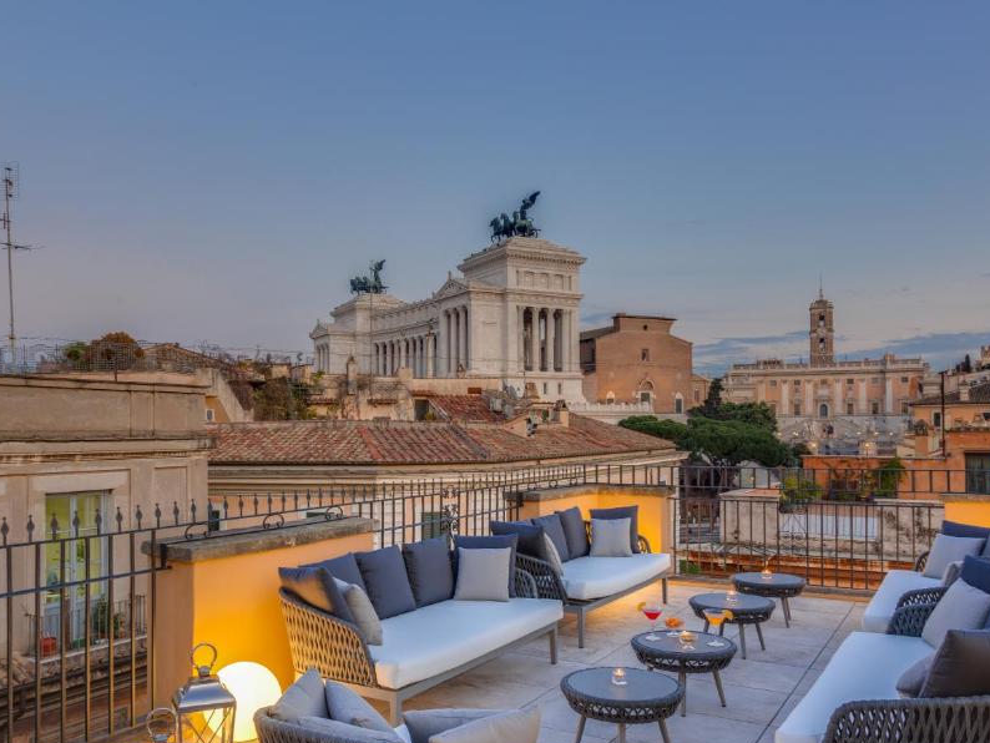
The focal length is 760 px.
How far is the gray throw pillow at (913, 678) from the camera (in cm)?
332.6
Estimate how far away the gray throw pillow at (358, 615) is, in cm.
460.2
